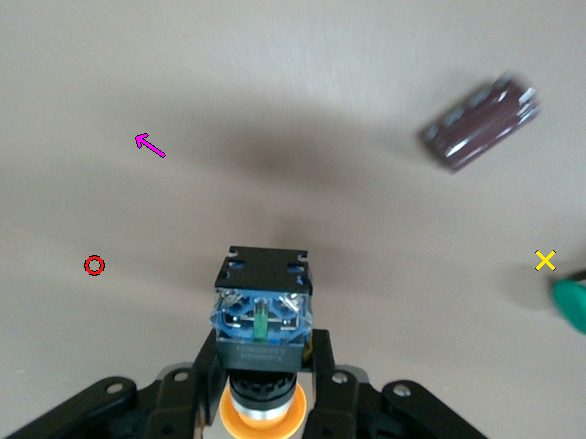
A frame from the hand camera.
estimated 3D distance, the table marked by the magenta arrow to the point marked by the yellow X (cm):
27.4
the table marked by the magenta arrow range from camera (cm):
21.6
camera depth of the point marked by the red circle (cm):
24.7
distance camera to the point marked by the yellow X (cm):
23.3
